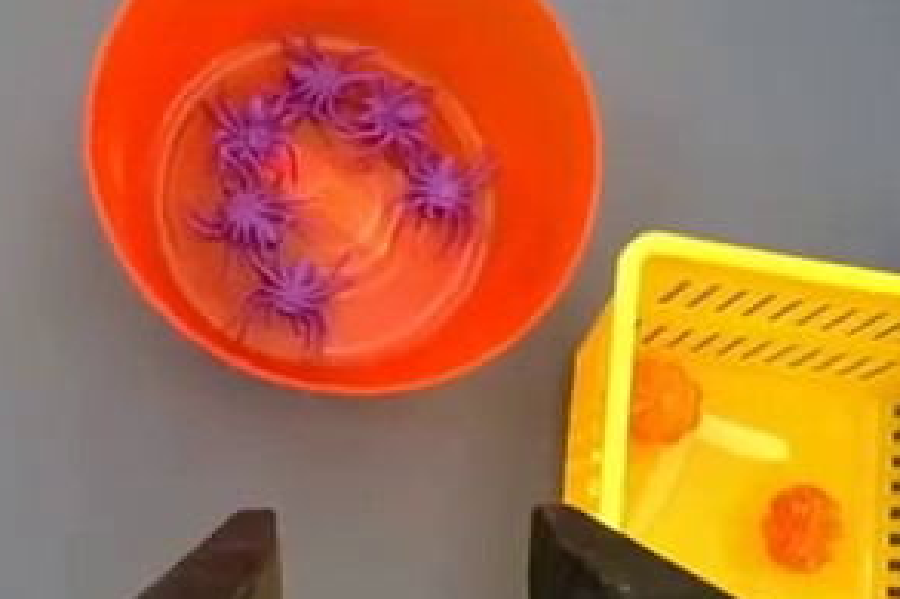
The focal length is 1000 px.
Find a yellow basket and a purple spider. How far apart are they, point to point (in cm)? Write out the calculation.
Yellow basket: at (895, 385), depth ≈ 26.7 cm
Purple spider: at (320, 78), depth ≈ 26.5 cm
Offset across the image ≈ 17.5 cm
Depth offset = 26.7 - 26.5 = 0.2 cm
Total distance = sqrt(offset across the image^2 + depth offset^2) = sqrt(17.5^2 + 0.2^2) = 17.5 cm
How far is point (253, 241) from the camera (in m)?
0.257
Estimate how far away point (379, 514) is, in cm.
25.7
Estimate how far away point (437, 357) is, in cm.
24.2
